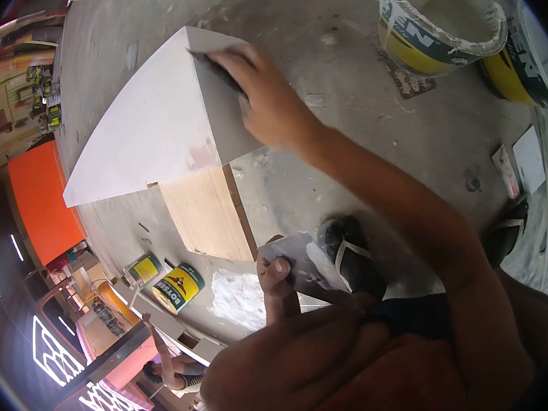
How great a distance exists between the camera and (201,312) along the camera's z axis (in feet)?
3.77

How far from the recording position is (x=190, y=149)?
0.788ft

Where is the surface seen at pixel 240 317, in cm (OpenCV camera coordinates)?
(-16.1, 55.9, 92.7)

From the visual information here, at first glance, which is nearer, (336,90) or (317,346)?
(317,346)

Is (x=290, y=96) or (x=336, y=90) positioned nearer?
(x=290, y=96)

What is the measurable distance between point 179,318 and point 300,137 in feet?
6.40

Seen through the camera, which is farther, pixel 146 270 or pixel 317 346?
pixel 146 270

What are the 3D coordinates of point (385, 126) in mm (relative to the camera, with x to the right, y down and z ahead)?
(209, -144, 333)

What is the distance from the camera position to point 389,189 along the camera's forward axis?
0.20m

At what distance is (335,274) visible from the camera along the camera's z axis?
178mm

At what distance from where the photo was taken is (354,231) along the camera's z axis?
0.44m

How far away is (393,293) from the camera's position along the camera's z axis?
1.492 feet

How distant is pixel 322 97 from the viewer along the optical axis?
0.36 m

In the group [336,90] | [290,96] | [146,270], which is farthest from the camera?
[146,270]

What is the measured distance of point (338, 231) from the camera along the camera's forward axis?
0.45 m

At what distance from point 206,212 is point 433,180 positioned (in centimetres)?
41.8

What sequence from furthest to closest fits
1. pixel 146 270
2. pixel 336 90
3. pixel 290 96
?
pixel 146 270 > pixel 336 90 > pixel 290 96

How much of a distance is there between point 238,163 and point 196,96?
0.31 meters

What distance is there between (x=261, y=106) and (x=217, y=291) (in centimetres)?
87.6

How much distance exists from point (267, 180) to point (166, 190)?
24.6 centimetres

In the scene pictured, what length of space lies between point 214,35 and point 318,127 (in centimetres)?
19.3

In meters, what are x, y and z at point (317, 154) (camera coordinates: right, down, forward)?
(0.046, -0.054, 0.215)

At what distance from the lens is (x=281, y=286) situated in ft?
0.83
